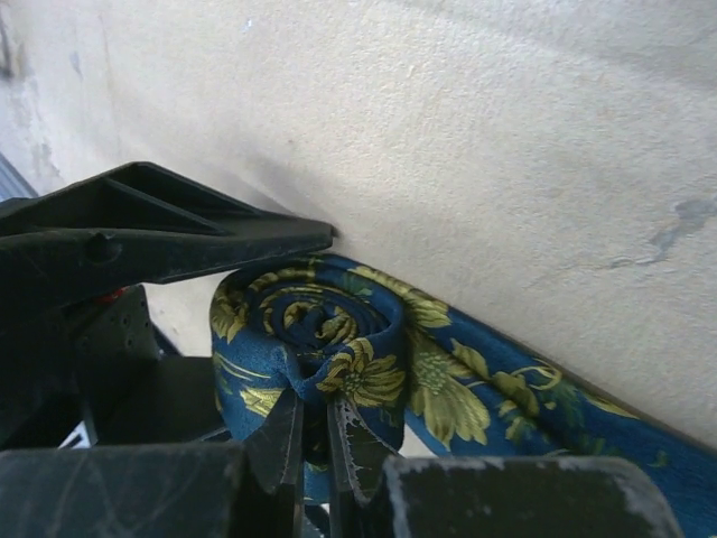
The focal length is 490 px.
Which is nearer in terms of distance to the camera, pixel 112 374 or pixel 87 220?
pixel 87 220

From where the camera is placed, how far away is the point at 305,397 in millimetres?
127

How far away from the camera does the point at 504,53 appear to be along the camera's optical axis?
4.64 inches

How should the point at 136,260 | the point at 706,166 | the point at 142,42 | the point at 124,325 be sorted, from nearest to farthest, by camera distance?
1. the point at 706,166
2. the point at 136,260
3. the point at 124,325
4. the point at 142,42

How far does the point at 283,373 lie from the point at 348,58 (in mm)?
97

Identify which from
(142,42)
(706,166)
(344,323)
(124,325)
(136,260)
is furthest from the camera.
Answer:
(142,42)

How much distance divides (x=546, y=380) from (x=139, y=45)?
0.24 m

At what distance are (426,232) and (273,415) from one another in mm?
75

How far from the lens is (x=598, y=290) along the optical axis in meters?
0.12

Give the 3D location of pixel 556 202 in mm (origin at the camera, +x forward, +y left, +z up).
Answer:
(122, -48, 16)

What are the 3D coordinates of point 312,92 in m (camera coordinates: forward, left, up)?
(0.165, 0.016, 0.060)

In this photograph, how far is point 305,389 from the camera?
128mm

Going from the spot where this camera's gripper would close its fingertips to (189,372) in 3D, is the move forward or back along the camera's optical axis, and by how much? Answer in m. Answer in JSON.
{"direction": "forward", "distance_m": 0.057}

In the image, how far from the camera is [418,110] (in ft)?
0.46

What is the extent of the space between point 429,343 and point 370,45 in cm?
9.3

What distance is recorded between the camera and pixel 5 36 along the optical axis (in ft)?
1.25

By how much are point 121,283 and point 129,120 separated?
0.584 feet

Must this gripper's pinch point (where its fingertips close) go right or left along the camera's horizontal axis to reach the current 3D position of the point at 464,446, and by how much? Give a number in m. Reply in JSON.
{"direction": "right", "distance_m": 0.044}

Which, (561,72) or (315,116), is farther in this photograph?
(315,116)

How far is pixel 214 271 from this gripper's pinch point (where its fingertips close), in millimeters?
51

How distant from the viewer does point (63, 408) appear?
6.18 inches

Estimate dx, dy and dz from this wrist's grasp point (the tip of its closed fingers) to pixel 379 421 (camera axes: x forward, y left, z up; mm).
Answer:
(1, -18, -8)

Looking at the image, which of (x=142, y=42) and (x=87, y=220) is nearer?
(x=87, y=220)

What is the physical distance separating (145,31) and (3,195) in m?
0.51

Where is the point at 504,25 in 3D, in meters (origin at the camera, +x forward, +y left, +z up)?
(0.116, -0.034, 0.057)

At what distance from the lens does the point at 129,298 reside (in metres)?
0.19

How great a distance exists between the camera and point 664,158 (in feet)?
0.34
